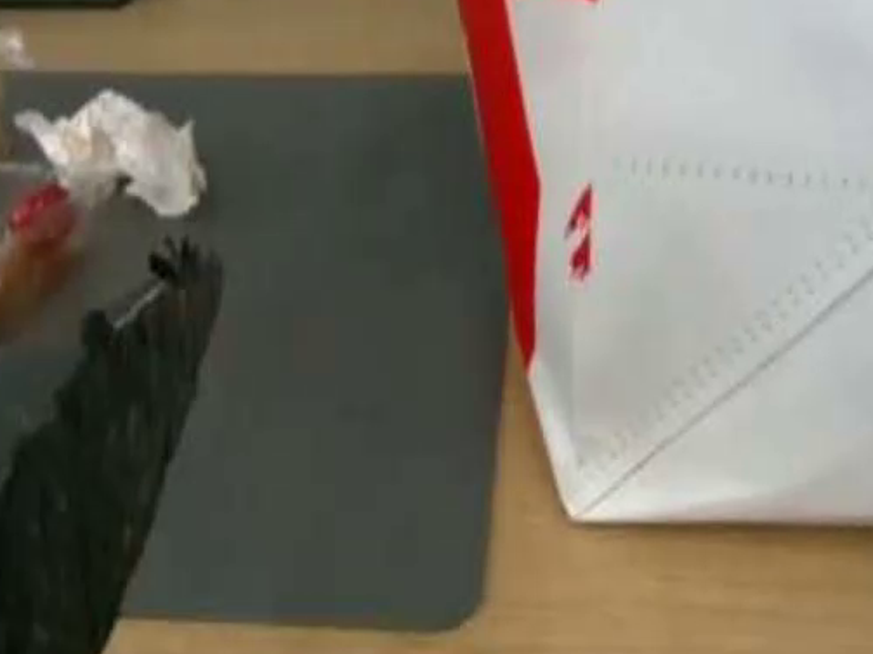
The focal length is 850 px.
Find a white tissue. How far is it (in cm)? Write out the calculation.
Position in the image: (111, 139)
Endpoints: (17, 113), (204, 174)
Apparent size = √((204 - 17)² + (174 - 113)²) = 197 px
Actual size ≈ 10.2 cm
Depth = focal length × actual size / apparent size = 850 × 10.2 / 197 = 44.0 cm
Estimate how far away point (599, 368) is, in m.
0.270
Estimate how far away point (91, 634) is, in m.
0.090
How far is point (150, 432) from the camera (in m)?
0.104
